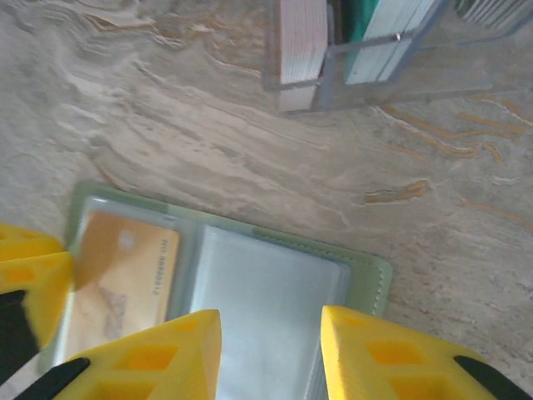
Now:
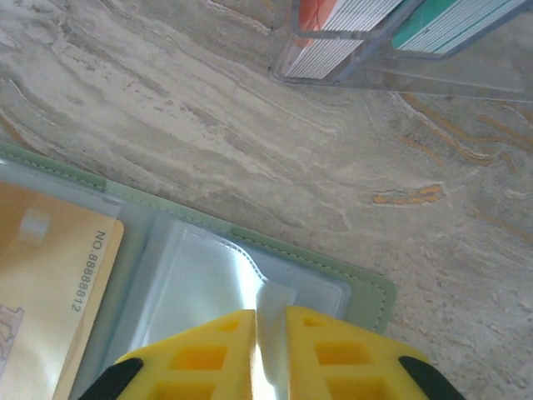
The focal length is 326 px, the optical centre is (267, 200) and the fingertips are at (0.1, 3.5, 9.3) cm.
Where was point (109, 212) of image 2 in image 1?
[168, 226]
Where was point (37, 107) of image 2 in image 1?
[121, 162]
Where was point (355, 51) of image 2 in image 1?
[316, 90]
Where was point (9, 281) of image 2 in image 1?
[116, 277]
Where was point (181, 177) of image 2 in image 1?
[216, 199]
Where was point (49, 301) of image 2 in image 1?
[140, 289]
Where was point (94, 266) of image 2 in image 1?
[163, 263]
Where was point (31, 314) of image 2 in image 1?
[131, 298]
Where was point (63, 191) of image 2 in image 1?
[140, 215]
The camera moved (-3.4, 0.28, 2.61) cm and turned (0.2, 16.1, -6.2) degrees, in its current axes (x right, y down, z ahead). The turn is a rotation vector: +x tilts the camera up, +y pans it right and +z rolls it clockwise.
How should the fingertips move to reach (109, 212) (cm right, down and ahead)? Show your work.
In image 1: (168, 226)
Lens distortion: small
Corrected for the turn = (168, 226) rotated by (-0.2, -16.1, 6.2) degrees = (53, 213)
Parallax in x = 53 - 109 = -56 px
Pixels from centre = 53 - 267 = -214 px
Depth = (focal length × move right - pixels from centre × move ahead) / parallax = (326 × (-3.4) - (-214) × 2.61) / (-56) = (-1108.4 - (-558.54)) / (-56) = -549.86 / (-56) = 9.8 cm
Right of the camera = (x - centre x) × depth / focal length = (109 - 267) × 9.8 / 326 = -4.7 cm
Down from the camera = (y - centre y) × depth / focal length = (212 - 200) × 9.8 / 326 = 0.4 cm
Offset = (right, down, depth) - fingertips = (-4.7, 0.4, 9.8) - (0.1, 3.5, 9.3) = (-4.8, -3.1, 0.5) cm
If I closed now, would that point be between the fingertips? no
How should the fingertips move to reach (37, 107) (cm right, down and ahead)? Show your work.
In image 1: (121, 162)
Lens distortion: small
Corrected for the turn = (121, 162) rotated by (-0.2, -16.1, 6.2) degrees = (-2, 132)
Parallax in x = -2 - 37 = -39 px
Pixels from centre = -2 - 267 = -269 px
Depth = (focal length × move right - pixels from centre × move ahead) / parallax = (326 × (-3.4) - (-269) × 2.61) / (-39) = (-1108.4 - (-702.09)) / (-39) = -406.31 / (-39) = 10.4 cm
Right of the camera = (x - centre x) × depth / focal length = (37 - 267) × 10.4 / 326 = -7.3 cm
Down from the camera = (y - centre y) × depth / focal length = (107 - 200) × 10.4 / 326 = -3.0 cm
Offset = (right, down, depth) - fingertips = (-7.3, -3.0, 10.4) - (0.1, 3.5, 9.3) = (-7.4, -6.5, 1.1) cm
If I closed now, would that point be between the fingertips? no
